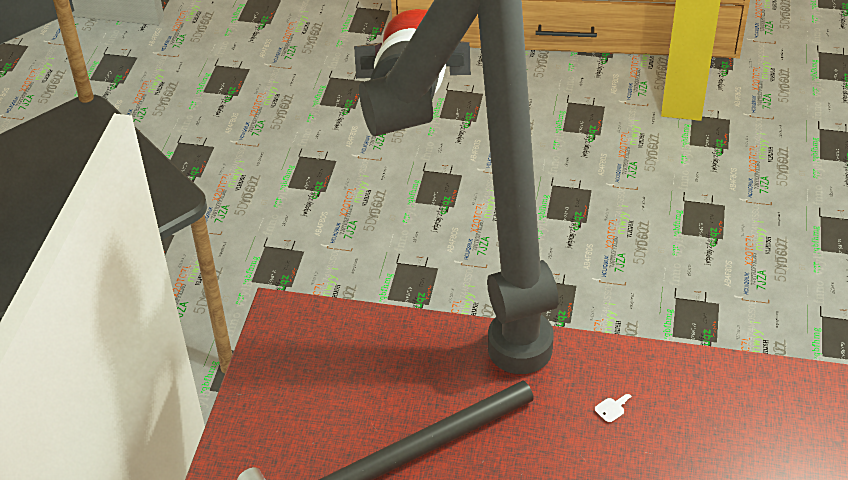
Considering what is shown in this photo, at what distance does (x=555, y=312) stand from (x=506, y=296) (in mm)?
1379

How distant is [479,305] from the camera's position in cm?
279.5

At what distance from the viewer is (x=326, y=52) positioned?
3.40 m

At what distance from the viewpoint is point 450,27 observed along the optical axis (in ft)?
4.17

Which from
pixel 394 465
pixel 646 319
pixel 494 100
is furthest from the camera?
pixel 646 319

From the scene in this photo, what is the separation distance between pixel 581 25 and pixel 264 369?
2.00 m

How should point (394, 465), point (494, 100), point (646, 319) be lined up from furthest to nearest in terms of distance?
point (646, 319) > point (394, 465) > point (494, 100)

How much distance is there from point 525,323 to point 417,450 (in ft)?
0.59

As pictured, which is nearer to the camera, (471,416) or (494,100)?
(494,100)

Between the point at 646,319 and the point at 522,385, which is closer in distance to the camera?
the point at 522,385

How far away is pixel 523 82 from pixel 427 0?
6.720 ft

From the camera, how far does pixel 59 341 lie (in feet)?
4.38

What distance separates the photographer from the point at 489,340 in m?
1.49

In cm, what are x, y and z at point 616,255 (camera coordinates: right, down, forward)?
(41.2, 3.3, 288.5)

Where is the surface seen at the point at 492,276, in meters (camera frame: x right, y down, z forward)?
(0.073, 0.039, 1.430)

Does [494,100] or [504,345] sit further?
[504,345]

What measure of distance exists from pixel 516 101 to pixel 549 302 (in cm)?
24.1

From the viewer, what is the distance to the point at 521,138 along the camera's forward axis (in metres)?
1.32

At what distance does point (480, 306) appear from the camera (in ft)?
9.16

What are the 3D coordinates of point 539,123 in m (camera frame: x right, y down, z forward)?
(0.273, -0.276, 3.192)

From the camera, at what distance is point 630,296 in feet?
9.19

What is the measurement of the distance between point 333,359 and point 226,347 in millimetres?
1156

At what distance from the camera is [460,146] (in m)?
3.14
